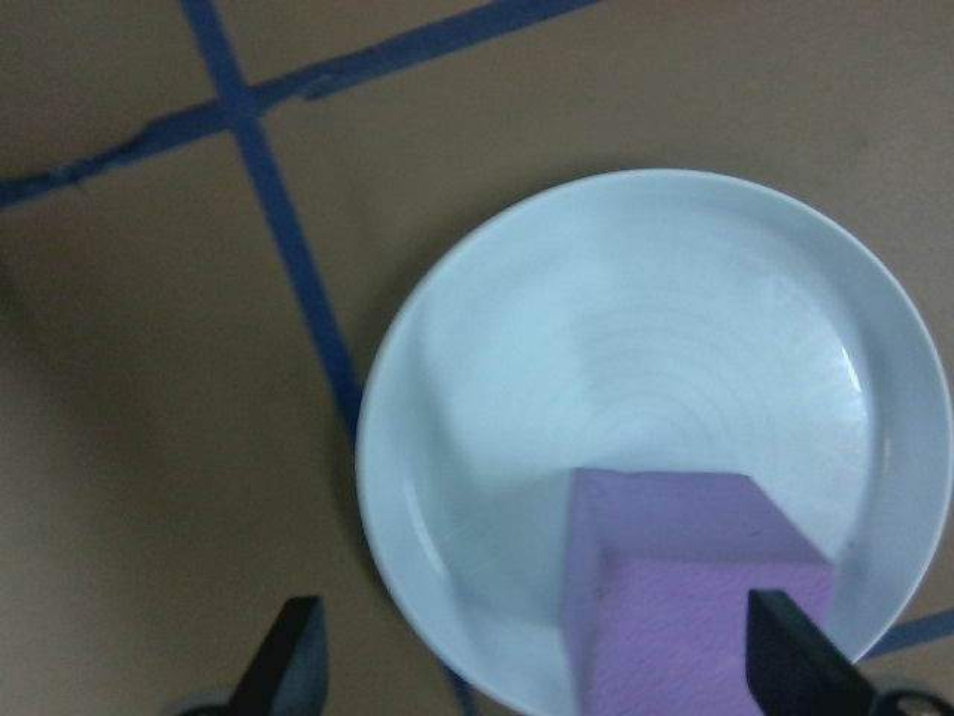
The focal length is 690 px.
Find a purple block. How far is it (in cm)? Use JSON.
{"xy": [667, 548], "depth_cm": 21.9}
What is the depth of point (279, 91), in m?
0.243
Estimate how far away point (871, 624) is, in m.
0.259
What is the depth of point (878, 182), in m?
0.248
